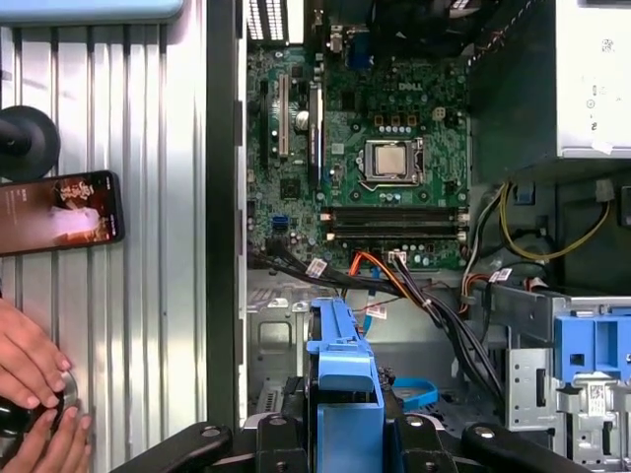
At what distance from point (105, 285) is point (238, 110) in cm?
27.9

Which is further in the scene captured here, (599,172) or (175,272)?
(175,272)

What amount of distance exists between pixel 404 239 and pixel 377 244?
31 millimetres

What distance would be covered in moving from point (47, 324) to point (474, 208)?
1.624 ft

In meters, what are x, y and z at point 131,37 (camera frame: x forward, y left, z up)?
(0.433, 0.204, 0.229)

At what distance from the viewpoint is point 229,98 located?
26.7 centimetres

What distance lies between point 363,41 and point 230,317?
305 mm

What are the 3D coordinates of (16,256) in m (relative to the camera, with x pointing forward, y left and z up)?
(0.428, 0.330, -0.016)

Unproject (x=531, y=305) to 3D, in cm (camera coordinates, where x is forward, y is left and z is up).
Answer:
(31.2, -17.5, -5.1)

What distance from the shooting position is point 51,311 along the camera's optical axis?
0.43 metres

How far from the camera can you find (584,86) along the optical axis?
291 mm

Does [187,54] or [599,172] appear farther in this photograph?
[187,54]

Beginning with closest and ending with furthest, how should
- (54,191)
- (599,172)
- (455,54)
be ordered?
(599,172) < (455,54) < (54,191)

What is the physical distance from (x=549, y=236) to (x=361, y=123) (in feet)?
0.82

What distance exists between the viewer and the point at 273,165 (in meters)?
0.42

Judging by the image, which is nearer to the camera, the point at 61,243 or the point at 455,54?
the point at 455,54

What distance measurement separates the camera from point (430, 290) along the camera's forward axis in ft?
1.41

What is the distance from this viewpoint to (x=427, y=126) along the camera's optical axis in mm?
428

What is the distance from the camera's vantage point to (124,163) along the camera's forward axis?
17.03 inches

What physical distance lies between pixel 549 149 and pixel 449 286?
7.20 inches

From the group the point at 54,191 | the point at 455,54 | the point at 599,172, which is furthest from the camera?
the point at 54,191

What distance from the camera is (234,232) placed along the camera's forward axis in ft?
0.87

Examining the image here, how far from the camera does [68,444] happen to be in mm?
399
